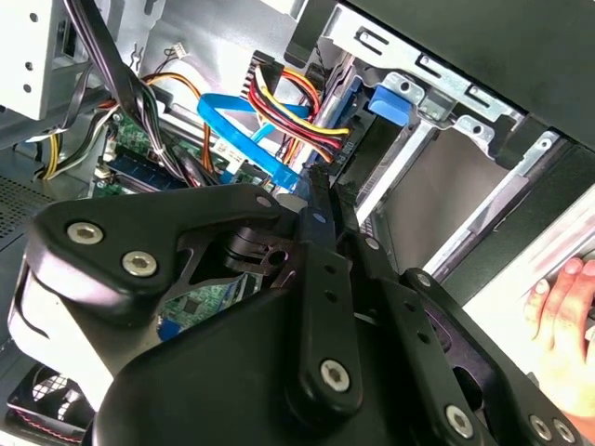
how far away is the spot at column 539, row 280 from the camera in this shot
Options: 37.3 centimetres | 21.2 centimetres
37.3 centimetres

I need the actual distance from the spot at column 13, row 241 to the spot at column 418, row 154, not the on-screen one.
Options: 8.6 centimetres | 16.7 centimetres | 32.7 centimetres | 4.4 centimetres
32.7 centimetres

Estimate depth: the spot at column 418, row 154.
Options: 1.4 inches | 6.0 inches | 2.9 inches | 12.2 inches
12.2 inches

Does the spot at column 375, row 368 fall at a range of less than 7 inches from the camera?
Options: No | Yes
Yes

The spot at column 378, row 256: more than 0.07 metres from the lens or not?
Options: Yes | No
Yes

